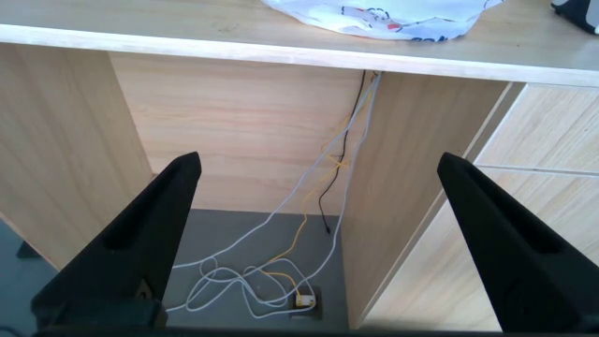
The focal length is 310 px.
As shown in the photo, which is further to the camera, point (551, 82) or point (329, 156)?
point (329, 156)

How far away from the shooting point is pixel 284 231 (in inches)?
50.00

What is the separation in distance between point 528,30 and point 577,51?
0.06 metres

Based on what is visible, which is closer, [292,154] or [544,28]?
[544,28]

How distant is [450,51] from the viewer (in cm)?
32.9

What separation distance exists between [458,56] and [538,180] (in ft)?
0.81

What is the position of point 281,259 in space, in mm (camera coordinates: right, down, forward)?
(-74, 331, 1191)

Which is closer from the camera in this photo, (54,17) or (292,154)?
(54,17)

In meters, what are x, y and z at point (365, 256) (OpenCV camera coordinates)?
(0.185, 0.239, 0.899)

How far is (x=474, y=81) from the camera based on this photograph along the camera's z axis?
0.42 m

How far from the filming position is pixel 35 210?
64.7cm

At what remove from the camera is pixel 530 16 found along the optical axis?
0.45 meters

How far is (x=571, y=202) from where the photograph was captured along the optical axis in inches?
18.72

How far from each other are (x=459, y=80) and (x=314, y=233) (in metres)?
0.91

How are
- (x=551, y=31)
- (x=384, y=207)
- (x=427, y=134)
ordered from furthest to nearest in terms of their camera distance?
(x=384, y=207)
(x=427, y=134)
(x=551, y=31)

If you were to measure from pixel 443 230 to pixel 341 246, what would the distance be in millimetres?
732

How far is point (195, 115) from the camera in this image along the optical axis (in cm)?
99.5

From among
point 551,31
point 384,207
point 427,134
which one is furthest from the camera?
point 384,207

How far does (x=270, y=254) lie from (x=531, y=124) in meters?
0.99

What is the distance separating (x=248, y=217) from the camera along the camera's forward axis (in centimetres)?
130.9

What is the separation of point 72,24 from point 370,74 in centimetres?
70.5

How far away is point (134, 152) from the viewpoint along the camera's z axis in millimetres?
1026

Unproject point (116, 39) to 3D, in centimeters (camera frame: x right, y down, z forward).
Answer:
(-17.6, -12.6, 29.9)
